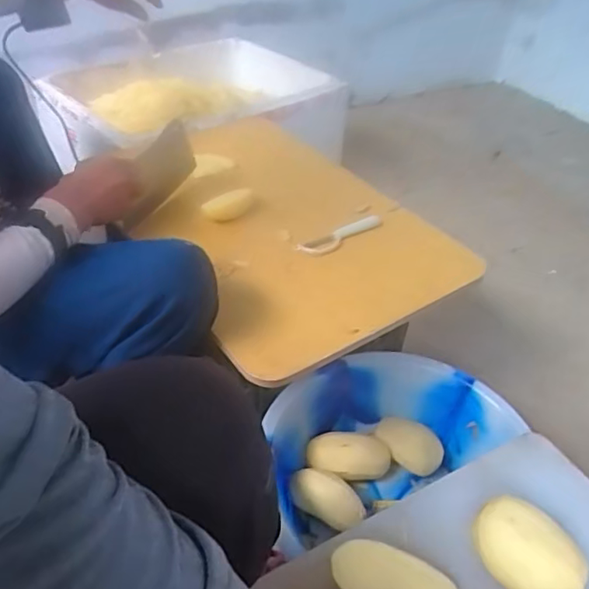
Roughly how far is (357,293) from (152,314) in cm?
28.8

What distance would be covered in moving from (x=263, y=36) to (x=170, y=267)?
1.270 metres

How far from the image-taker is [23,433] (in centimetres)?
23.4

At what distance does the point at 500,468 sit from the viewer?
0.540 meters

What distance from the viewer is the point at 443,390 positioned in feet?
2.719

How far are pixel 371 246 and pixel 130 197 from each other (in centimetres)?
33.9

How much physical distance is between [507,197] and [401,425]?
90.8 cm

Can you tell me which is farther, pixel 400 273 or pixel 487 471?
pixel 400 273

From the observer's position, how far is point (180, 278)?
0.560m

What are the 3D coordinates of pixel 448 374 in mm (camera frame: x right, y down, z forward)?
(227, 118, 825)

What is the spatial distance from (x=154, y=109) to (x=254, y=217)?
1.566 feet

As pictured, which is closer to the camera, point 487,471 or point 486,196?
point 487,471

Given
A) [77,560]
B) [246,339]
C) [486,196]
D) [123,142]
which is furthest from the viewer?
[486,196]

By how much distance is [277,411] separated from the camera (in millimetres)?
764

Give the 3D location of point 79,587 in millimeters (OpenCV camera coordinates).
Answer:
(-92, 126, 240)

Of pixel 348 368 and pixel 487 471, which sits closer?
pixel 487 471

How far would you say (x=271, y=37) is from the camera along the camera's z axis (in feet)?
5.353

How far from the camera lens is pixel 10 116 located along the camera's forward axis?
98.3 cm

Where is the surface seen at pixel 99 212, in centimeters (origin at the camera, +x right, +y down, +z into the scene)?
(-24.2, -10.2, 69.4)

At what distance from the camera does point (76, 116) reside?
1.074 m

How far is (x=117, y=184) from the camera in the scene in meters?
0.684

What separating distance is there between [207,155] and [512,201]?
0.922 m

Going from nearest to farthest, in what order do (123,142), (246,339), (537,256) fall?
(246,339) < (123,142) < (537,256)
